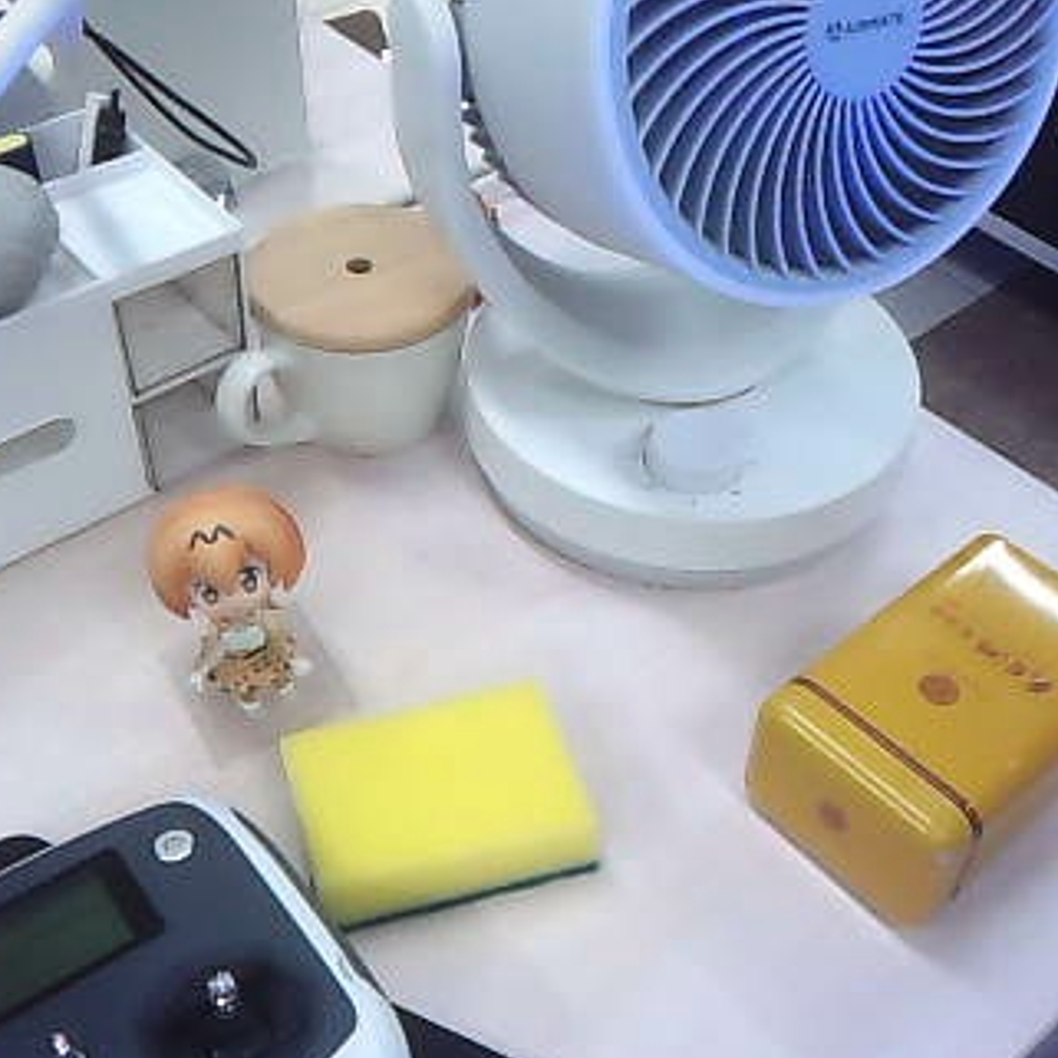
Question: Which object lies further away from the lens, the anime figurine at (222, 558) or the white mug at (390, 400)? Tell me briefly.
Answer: The white mug, I'd say.

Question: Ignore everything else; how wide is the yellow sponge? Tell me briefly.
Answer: Best guess: 9.7 cm.

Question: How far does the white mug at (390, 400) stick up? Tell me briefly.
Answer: It's 5.8 cm tall.

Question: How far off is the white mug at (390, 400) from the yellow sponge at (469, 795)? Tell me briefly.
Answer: Estimated: 20.9 cm.

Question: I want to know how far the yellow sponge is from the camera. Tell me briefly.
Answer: Estimated at 53.2 cm.

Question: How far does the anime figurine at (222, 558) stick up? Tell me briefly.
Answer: It stands 9.6 cm high.

